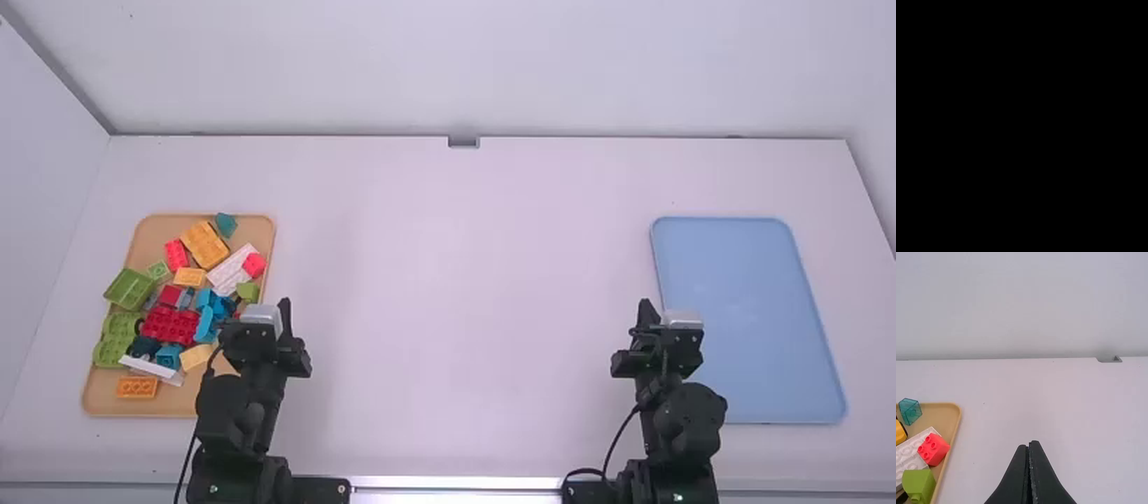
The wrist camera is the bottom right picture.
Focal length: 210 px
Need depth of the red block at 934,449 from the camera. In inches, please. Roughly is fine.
Around 11 inches.
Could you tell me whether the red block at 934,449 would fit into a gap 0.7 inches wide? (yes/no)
no
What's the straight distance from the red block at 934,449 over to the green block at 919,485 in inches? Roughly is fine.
Approximately 2 inches.
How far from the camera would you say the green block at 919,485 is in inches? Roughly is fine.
Its depth is about 9 inches.
